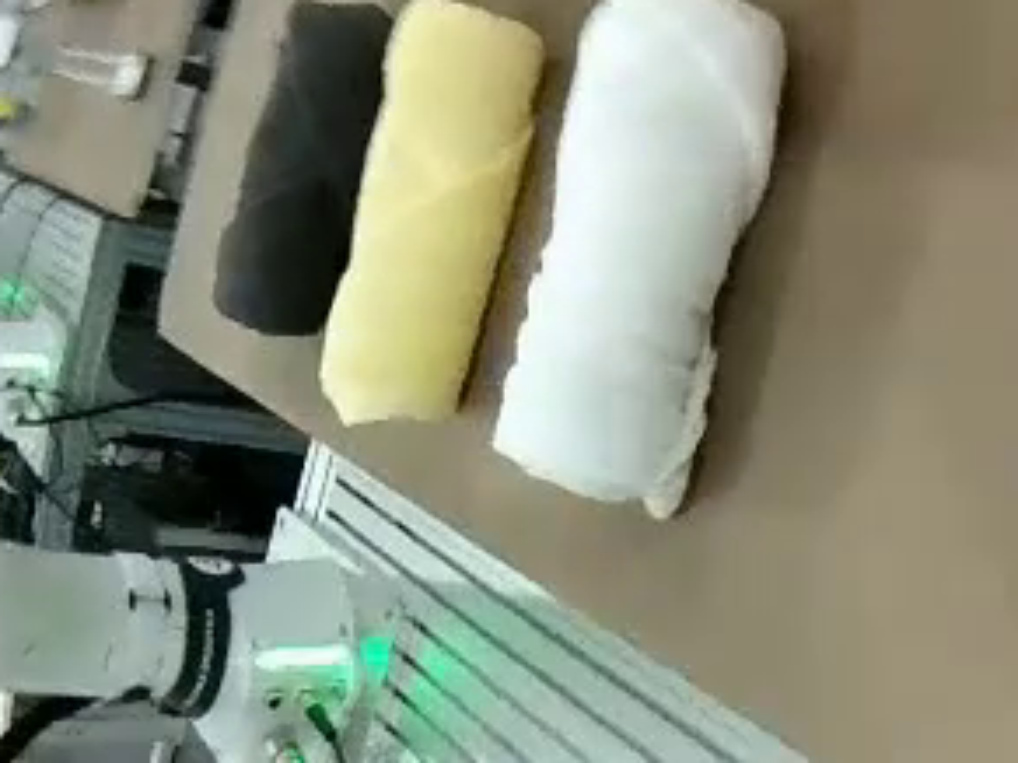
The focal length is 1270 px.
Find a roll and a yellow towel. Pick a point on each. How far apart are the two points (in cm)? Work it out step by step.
Roll: at (676, 96), depth: about 47.0 cm
Yellow towel: at (449, 145), depth: about 62.0 cm
Difference across the image: about 9.7 cm
Depth difference = 62.0 - 47.0 = 15.0 cm
Distance = sqrt(difference across the image^2 + depth difference^2) = sqrt(9.7^2 + 15.0^2) = 17.9 cm
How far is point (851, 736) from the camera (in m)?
0.452
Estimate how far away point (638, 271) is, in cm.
48.4
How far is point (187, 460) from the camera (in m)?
2.195
